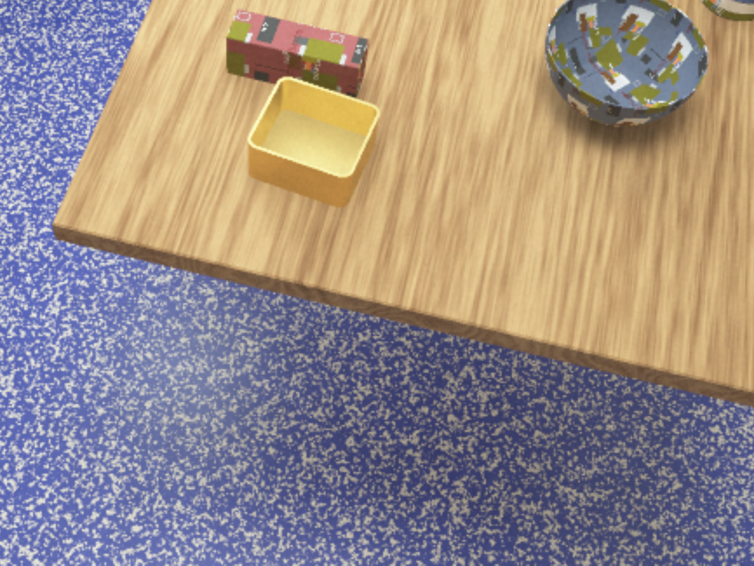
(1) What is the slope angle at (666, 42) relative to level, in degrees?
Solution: 63°
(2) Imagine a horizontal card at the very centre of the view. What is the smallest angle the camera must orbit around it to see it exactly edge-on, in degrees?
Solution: 59°
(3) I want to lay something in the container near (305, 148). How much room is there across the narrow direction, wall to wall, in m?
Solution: 0.088 metres
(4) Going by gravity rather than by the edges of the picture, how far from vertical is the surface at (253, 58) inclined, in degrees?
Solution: 0°
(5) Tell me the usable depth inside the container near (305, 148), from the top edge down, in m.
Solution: 0.048 metres
